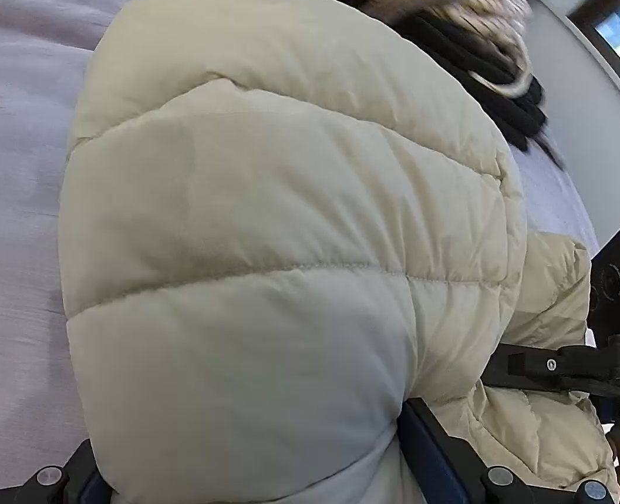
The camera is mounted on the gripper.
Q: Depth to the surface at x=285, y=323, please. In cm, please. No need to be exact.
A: In camera coordinates, the surface at x=285, y=323 has a depth of 7 cm.
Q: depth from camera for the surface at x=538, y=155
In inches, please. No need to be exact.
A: The z-distance from the camera to the surface at x=538, y=155 is 26 in.
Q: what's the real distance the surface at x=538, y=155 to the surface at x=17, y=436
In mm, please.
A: The surface at x=17, y=436 lies at a distance from the surface at x=538, y=155 of about 894 mm.
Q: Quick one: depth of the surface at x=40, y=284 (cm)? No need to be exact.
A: The depth of the surface at x=40, y=284 is 16 cm.
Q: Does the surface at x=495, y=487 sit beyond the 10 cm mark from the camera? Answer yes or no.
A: no
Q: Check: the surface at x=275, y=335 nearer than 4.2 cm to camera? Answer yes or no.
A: no
